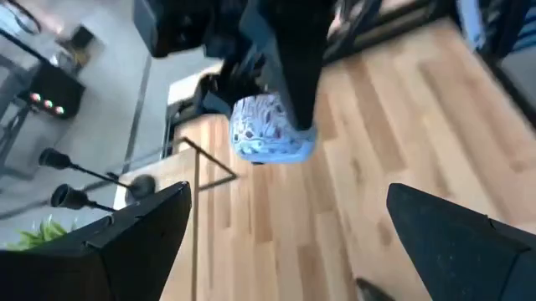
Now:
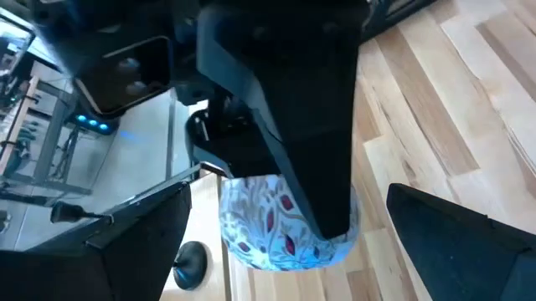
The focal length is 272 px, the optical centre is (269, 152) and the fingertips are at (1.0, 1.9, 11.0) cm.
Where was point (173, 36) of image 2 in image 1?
[219, 9]
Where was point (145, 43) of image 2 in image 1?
[200, 10]
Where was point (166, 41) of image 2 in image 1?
[210, 13]
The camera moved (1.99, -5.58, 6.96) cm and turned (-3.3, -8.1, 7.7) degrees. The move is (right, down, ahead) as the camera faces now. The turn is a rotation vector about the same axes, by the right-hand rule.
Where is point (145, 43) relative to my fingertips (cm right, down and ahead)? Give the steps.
In image 1: (200, 10)
Lens distortion: small
Without the rotation = (200, 10) rotated by (3.3, 8.1, -7.7) degrees = (219, 2)
Parallax in x = 219 − 145 = 74 px
Pixels from centre = 219 − 269 = -50 px
Depth = (focal length × move right − pixels from centre × move ahead) ÷ parallax = (272 × 1.99 − (-50) × 6.96) ÷ 74 = (541.28 − (-348)) ÷ 74 = 889.28 ÷ 74 = 12.0 cm
Right of the camera ≈ -5.6 cm
Down from the camera ≈ -4.9 cm
Offset = (right, down, depth) − fingertips = (-5.6, -4.9, 12.0) − (1.0, 1.9, 11.0) = (-6.6, -6.8, 1.0) cm
Is that point where the fingertips would close? no
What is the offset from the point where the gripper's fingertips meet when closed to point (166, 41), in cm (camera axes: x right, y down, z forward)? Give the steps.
In image 1: (210, 13)
Lens distortion: small
Without the rotation = (210, 13) rotated by (3.3, 8.1, -7.7) degrees = (229, 3)
Parallax in x = 229 − 166 = 63 px
Pixels from centre = 229 − 269 = -40 px
Depth = (focal length × move right − pixels from centre × move ahead) ÷ parallax = (272 × 1.99 − (-40) × 6.96) ÷ 63 = (541.28 − (-278.4)) ÷ 63 = 819.68 ÷ 63 = 13.0 cm
Right of the camera = (x − centre x) × depth ÷ focal length = (166 − 269) × 13.0 ÷ 272 = -4.9 cm
Down from the camera = (y − centre y) × depth ÷ focal length = (41 − 152) × 13.0 ÷ 272 = -5.3 cm
Offset = (right, down, depth) − fingertips = (-4.9, -5.3, 13.0) − (1.0, 1.9, 11.0) = (-5.9, -7.2, 2.0) cm
Is that point where the fingertips would close? no
